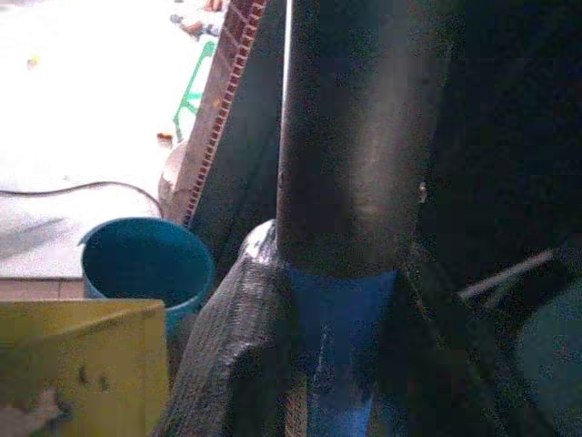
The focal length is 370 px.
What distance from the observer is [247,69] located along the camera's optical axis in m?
0.710

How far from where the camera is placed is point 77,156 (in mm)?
1230

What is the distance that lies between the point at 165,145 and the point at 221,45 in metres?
0.767

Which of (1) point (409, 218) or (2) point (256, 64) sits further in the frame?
(2) point (256, 64)

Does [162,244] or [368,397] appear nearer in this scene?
[368,397]

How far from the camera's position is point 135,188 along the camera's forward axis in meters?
1.226

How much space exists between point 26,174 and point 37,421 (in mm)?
898

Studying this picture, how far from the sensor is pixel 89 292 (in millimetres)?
693

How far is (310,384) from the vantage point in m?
0.078

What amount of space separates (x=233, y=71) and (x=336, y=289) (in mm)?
732

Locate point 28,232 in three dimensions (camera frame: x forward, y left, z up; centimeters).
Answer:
(95.0, 68.4, -4.8)

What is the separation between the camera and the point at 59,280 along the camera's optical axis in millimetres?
892

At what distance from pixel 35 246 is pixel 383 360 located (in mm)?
1088

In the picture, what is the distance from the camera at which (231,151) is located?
2.700 feet

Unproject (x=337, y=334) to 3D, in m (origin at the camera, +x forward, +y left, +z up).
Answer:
(0.069, -0.009, -0.023)

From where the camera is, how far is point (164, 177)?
1.228m

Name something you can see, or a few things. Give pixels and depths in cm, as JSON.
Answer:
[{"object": "blue broom handle", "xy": [339, 320], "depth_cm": 6.7}]
